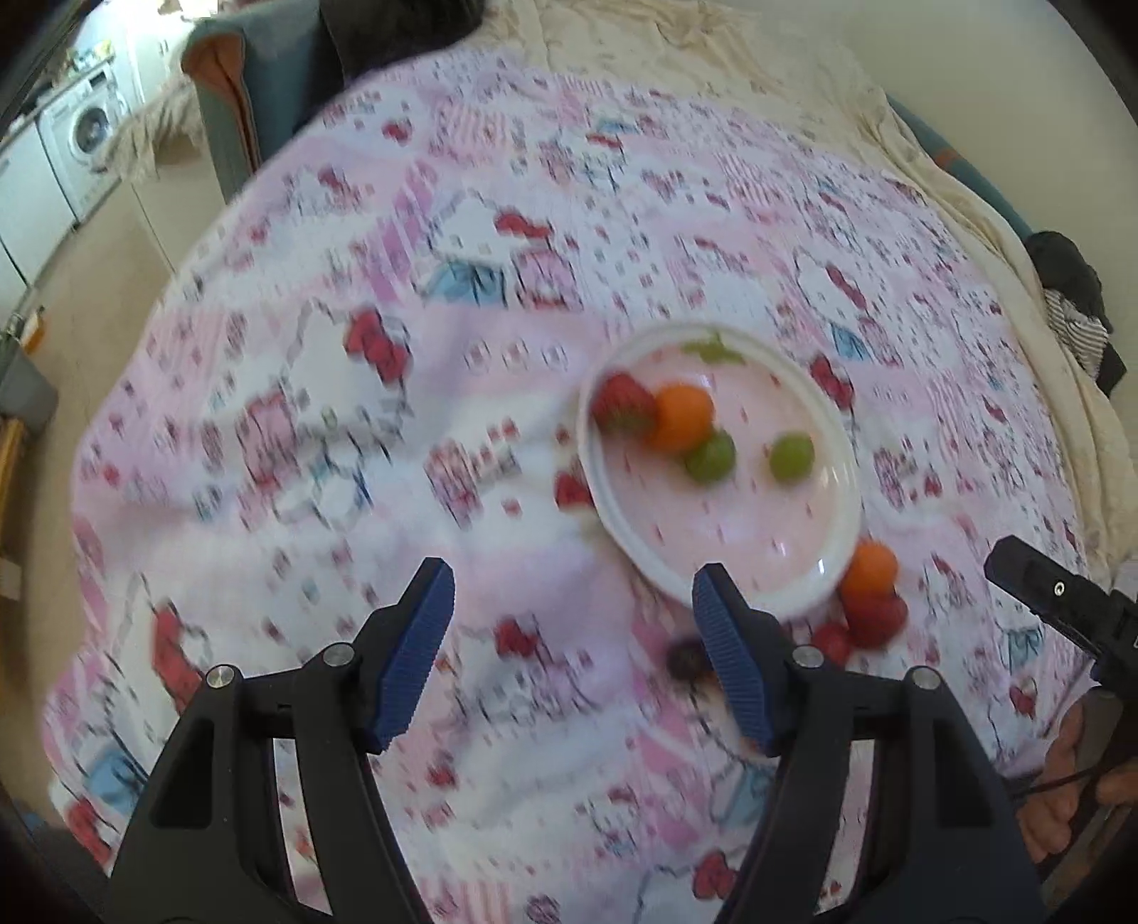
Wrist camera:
In real life, the bigger of the strawberry near (622, 402) and the plate near (784, 544) is the plate.
Centring the pink cartoon-cat printed cloth near (346, 396) horizontally in the photo means moving it to the right.
The way the strawberry near (622, 402) must go, vertically in the frame, to land at the plate near (784, 544) is down.
The side of the image the pink cartoon-cat printed cloth near (346, 396) must move toward to reach the plate near (784, 544) is the right.
